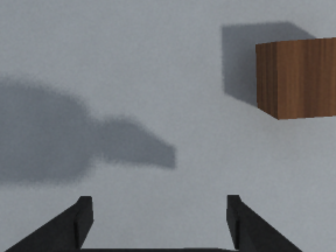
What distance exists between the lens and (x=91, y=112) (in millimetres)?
220

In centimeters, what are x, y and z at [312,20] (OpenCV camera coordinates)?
(9.5, -7.0, 20.6)

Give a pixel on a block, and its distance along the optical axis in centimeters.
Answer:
(307, 77), 17.1 centimeters

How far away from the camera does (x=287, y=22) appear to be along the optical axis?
0.21 meters

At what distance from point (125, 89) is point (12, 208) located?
0.12 m

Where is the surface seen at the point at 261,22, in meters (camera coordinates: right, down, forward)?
(0.062, -0.068, 0.206)

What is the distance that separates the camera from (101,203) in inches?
9.21

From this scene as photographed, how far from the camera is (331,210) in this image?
23.4 centimetres

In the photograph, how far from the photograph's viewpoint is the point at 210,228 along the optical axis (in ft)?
0.78

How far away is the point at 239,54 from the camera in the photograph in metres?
0.21

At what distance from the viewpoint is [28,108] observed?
0.22m

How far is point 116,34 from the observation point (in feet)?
0.68
